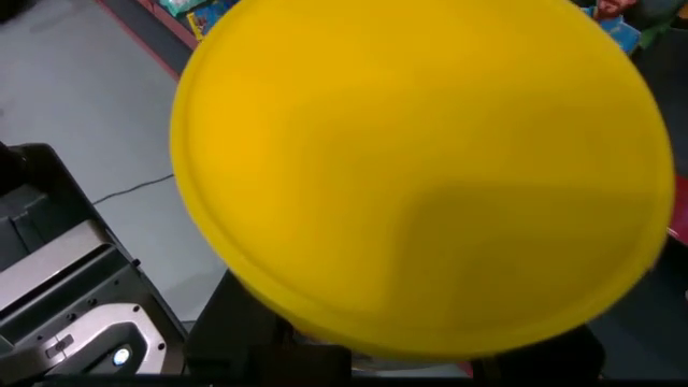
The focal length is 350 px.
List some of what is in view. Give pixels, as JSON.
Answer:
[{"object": "yellow lid", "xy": [431, 171]}]

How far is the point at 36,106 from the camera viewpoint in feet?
5.405

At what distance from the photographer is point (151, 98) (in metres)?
1.630

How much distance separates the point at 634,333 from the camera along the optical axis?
56.2cm

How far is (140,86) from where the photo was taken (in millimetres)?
1674

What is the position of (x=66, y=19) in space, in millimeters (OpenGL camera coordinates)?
(-1526, 982, -1956)

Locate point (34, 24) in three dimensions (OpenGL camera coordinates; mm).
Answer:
(-1688, 953, -1951)

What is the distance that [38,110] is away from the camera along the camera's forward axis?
1.635m

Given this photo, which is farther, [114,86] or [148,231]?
[114,86]

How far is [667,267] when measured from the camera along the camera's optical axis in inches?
23.54

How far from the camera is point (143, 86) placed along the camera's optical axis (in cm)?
167.3

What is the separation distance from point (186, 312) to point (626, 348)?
3.772ft

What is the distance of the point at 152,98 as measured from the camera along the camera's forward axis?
1.630 m

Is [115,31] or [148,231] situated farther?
[115,31]

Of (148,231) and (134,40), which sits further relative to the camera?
(134,40)

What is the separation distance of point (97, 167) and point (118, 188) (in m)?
0.162

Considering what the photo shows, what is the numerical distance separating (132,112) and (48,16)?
1010 millimetres

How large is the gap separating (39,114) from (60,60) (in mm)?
362
